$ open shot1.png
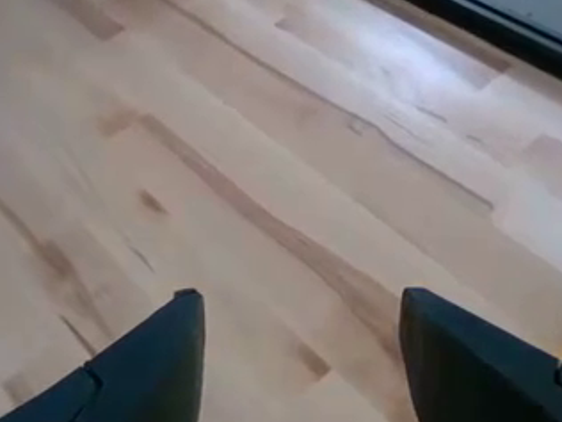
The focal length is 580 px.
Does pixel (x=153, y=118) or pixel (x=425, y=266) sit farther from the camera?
Pixel (x=153, y=118)
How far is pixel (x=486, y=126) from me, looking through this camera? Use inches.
About 15.5 in
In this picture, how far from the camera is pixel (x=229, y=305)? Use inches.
About 12.5 in
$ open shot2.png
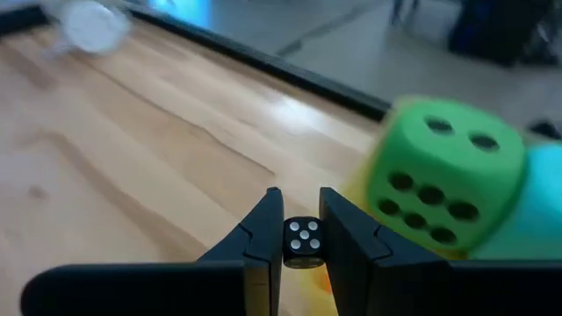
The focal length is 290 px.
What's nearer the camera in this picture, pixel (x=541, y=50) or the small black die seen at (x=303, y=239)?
The small black die seen at (x=303, y=239)
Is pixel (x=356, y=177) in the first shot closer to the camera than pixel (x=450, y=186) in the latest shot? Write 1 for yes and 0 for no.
0
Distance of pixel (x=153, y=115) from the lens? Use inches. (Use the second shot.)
About 12.7 in
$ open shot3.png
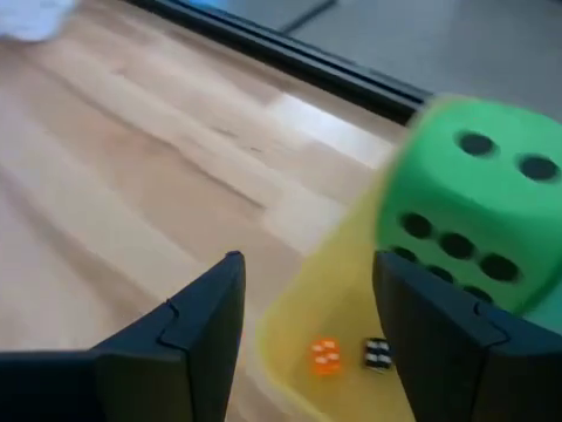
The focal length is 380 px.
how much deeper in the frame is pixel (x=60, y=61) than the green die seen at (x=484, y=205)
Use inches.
About 9.3 in
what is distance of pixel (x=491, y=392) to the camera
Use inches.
About 2.3 in
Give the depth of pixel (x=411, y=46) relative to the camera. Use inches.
About 72.3 in
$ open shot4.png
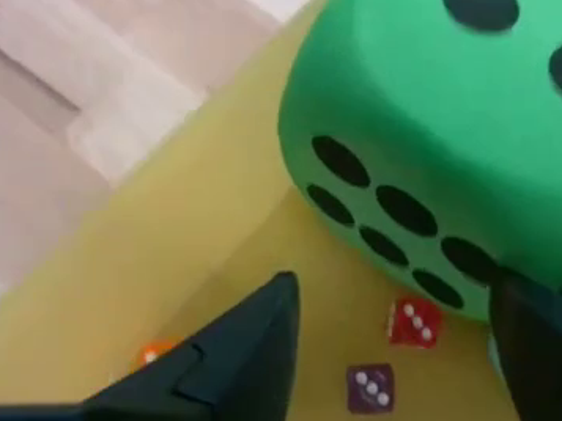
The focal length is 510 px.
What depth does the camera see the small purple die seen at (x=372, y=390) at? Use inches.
About 6.0 in
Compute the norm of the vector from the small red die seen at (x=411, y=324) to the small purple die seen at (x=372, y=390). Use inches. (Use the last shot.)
About 0.9 in
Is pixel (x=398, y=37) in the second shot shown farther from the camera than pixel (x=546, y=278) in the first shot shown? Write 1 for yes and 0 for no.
1
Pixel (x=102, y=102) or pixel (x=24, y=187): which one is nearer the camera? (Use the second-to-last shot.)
Pixel (x=24, y=187)
